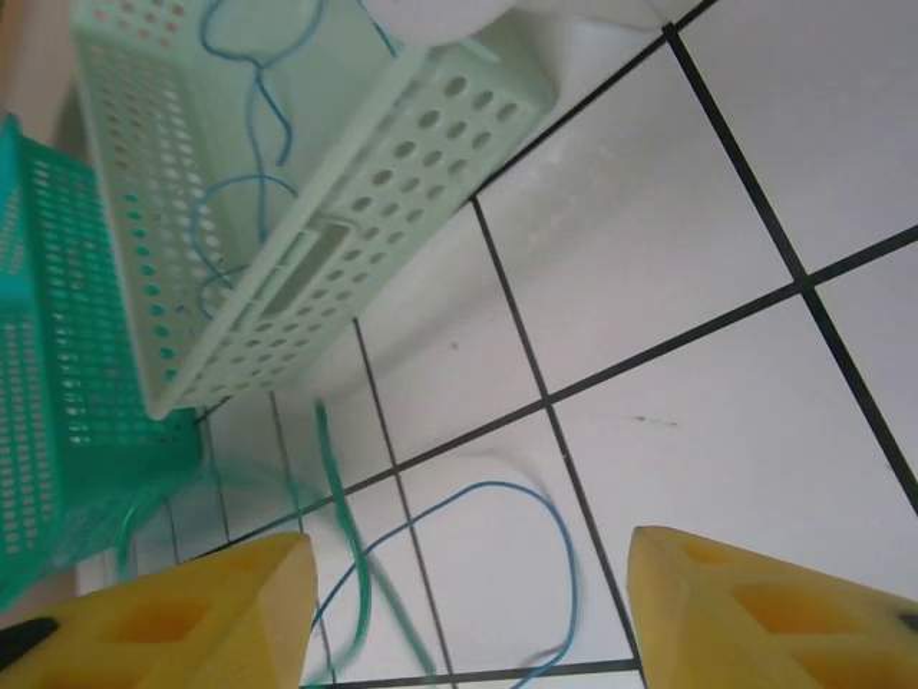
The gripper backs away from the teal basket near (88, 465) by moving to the right.
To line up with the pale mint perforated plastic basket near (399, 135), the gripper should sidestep left.
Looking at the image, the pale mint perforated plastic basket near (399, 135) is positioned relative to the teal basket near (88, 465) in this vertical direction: up.
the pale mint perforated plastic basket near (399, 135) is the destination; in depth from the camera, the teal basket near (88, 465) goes closer
